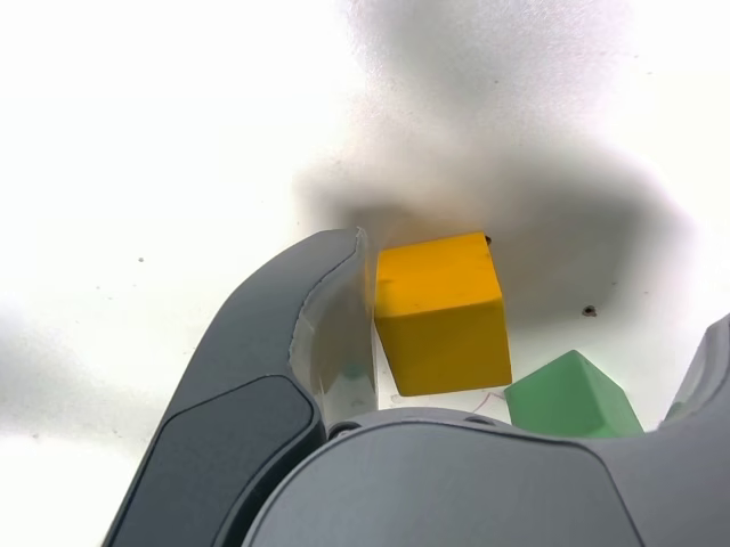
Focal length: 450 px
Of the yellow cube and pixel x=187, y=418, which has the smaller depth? pixel x=187, y=418
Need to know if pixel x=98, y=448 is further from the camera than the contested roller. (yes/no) Not found.
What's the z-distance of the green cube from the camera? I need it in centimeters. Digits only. 18.7
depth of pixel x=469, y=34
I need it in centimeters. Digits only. 12.8
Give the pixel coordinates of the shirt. Not in view.
